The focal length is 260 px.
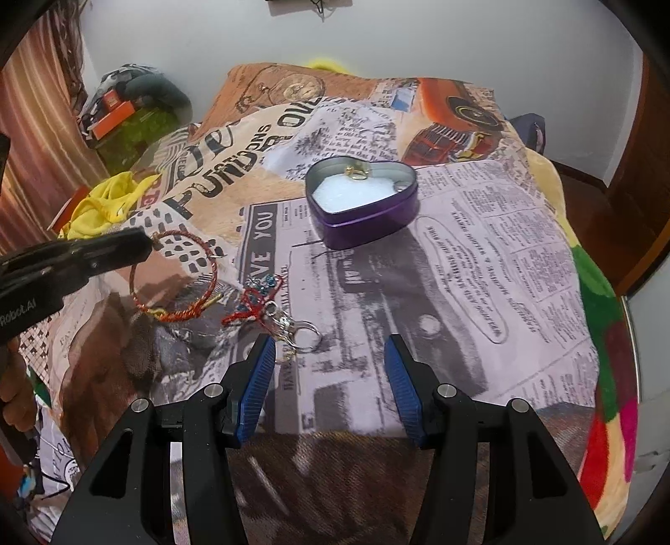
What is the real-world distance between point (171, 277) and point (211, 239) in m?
0.057

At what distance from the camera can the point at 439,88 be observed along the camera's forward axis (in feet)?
1.613

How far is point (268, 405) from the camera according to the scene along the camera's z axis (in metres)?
0.121

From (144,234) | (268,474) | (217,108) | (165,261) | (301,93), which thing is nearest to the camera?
(268,474)

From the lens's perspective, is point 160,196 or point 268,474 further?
point 160,196

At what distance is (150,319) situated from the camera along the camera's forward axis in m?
0.139

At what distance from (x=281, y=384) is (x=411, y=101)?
67.0cm

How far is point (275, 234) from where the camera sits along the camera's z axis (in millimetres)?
221

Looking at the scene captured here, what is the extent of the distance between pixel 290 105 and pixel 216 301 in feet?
1.059

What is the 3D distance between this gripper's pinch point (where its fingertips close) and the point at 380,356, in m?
0.029

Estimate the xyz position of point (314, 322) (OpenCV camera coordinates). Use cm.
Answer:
(-0.7, 2.7, 15.5)

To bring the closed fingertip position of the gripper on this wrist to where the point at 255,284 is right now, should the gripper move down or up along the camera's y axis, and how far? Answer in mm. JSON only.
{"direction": "up", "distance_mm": 31}

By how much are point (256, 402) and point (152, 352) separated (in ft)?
0.320

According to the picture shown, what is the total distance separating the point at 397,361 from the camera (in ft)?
0.317

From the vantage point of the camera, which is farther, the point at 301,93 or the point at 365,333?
the point at 301,93

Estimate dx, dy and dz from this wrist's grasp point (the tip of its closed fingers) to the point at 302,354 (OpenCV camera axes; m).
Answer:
(-0.015, 0.007, 0.012)

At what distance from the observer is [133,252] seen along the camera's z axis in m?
0.111

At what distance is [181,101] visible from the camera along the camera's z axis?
1.181 m

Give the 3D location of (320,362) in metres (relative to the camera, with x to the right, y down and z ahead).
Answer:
(-0.003, 0.047, 0.136)

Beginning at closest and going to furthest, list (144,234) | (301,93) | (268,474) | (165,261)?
1. (268,474)
2. (144,234)
3. (165,261)
4. (301,93)

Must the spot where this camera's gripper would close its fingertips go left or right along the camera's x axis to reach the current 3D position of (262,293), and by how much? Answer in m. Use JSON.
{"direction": "left", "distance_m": 0.046}

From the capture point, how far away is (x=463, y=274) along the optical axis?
16.4 cm

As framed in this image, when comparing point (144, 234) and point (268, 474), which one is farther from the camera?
point (144, 234)

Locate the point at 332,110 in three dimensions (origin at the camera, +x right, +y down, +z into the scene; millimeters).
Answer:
(7, -223, 296)

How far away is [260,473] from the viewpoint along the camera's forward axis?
0.094 m

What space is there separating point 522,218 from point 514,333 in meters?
0.135

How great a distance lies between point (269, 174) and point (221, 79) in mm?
1455
